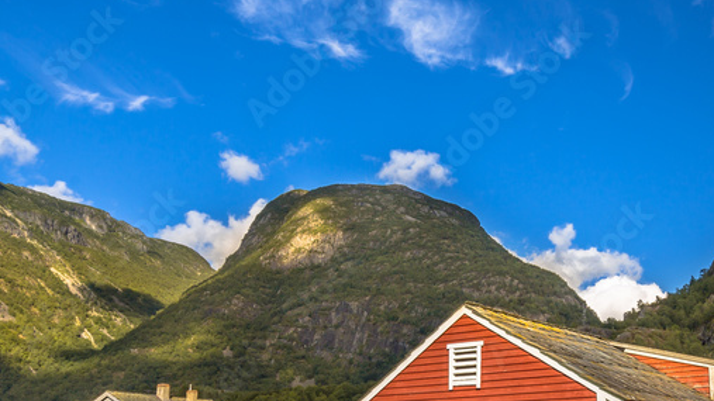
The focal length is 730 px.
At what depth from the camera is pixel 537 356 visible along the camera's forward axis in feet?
69.7

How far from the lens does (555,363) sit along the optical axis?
2064cm

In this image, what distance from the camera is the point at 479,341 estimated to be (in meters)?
22.9

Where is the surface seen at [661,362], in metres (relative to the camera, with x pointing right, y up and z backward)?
(11.80, -6.30, -27.03)

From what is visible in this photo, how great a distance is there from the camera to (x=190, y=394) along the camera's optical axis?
53892mm

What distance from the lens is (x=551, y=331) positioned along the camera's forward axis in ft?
85.0

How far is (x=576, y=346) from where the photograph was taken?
24.5m

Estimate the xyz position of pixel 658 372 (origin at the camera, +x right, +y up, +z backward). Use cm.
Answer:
(1141, -652, -2635)

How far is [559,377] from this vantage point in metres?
20.6

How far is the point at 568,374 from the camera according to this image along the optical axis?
801 inches

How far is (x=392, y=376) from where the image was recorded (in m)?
24.9
